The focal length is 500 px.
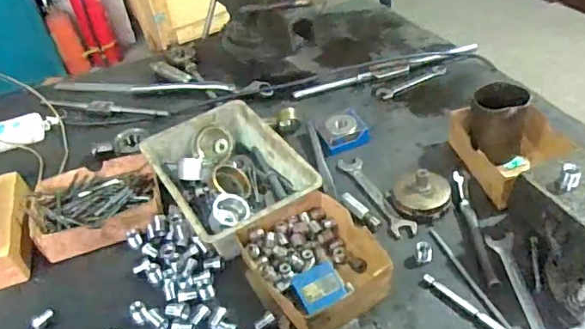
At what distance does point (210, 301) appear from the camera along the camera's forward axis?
0.61 meters

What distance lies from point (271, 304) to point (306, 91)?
0.45m

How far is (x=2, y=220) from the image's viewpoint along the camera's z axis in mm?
686

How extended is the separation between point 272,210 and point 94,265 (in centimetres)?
24.7

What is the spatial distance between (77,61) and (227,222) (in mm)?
2036

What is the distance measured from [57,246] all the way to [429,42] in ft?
2.56

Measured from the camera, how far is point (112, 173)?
77.5 cm

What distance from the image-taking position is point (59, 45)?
2.34m

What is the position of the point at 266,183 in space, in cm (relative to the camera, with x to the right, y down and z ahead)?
(-3.7, 2.7, 72.8)

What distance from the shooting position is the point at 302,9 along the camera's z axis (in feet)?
3.07

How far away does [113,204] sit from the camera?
720mm

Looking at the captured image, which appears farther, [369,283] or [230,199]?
[230,199]

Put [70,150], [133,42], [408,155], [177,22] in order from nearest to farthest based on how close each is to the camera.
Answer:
[408,155], [70,150], [177,22], [133,42]

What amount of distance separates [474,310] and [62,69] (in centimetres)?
243.1

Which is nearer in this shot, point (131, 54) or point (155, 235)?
point (155, 235)

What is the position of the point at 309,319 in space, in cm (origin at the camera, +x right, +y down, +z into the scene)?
(1.8, 16.1, 52.1)

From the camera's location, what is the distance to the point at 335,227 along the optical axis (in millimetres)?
648

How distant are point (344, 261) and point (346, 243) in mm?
24

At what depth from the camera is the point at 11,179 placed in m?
0.73

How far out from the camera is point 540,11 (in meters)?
2.26

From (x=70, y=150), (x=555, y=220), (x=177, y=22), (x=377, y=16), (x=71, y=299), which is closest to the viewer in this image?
(x=555, y=220)

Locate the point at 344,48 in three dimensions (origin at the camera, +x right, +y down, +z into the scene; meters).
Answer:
(0.108, -0.238, 1.032)
